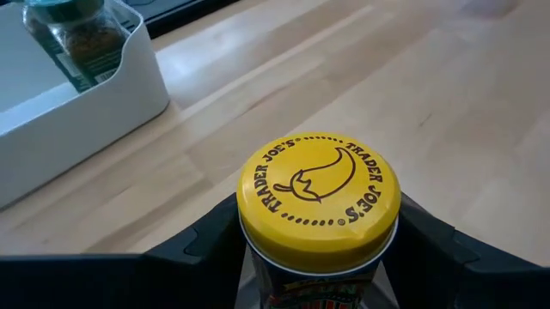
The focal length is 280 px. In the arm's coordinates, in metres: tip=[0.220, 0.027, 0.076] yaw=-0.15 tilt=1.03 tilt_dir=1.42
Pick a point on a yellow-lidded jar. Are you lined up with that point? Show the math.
Yellow-lidded jar: pixel (318, 190)
Where the gripper would land if lowered straight down: (303, 205)
Gap right in the image ≈ 0.002 m
Gap up in the image ≈ -0.011 m, after correcting for the viewing angle (in raw pixels, the point is above the landing spot)
Image right, in the arm's axes = (cos(yaw), sin(yaw)) = (cos(-0.15), sin(-0.15)) = (0.989, -0.149)
Image up, in the arm's axes = (-sin(yaw), cos(yaw)) = (0.149, 0.989)
Move = gap right × image right + gap up × image up = 0.002 × (0.989, -0.149) + (-0.011) × (0.149, 0.989) = (0.000, -0.011) m
New position = tip + move = (0.220, 0.027) + (0.000, -0.011) = (0.220, 0.016) m
Distance to move = √(0.000² + (-0.011)²) = 0.011 m
Lined up (within 0.02 m)? 0.011 < 0.02, so yes
